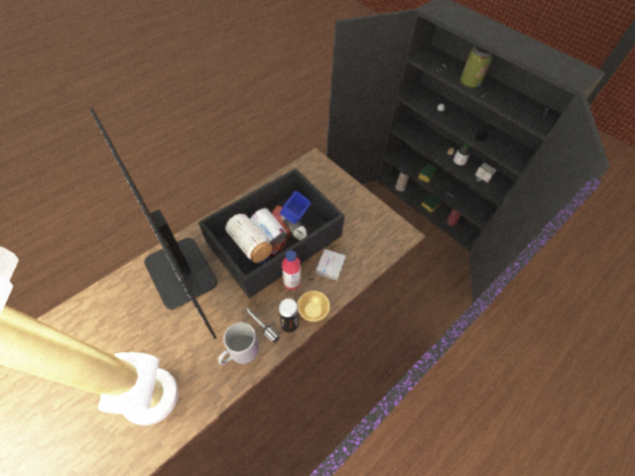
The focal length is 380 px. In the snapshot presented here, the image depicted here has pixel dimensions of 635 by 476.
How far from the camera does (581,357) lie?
174.1 cm

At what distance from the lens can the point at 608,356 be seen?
174.7cm

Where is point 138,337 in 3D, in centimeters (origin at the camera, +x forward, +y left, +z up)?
(110.7, 51.7, -28.8)

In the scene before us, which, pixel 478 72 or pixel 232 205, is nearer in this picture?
pixel 232 205

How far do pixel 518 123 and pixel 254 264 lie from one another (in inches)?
43.35

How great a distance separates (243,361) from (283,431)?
25.57 inches

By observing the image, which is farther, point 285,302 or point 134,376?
point 285,302

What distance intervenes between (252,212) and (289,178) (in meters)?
0.173

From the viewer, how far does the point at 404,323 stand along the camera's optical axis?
1802mm

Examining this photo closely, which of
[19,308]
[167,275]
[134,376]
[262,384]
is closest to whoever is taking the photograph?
[134,376]

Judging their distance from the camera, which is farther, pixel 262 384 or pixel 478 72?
pixel 262 384

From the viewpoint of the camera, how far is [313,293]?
1.170 m

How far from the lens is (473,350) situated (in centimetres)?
174.2

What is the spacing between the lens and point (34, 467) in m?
0.926

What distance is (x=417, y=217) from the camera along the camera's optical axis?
7.047ft

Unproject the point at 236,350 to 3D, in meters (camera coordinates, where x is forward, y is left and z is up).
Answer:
(1.092, 0.230, -0.321)

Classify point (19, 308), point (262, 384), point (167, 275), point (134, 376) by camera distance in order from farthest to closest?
point (19, 308)
point (262, 384)
point (167, 275)
point (134, 376)

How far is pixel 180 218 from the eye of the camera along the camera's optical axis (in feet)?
6.861

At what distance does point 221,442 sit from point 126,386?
2.741 ft

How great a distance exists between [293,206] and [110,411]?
75.3 centimetres

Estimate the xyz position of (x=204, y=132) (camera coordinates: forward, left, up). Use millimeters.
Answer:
(2471, 725, 681)

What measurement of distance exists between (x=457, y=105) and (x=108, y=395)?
1.731 meters

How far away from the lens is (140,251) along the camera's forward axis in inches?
77.57
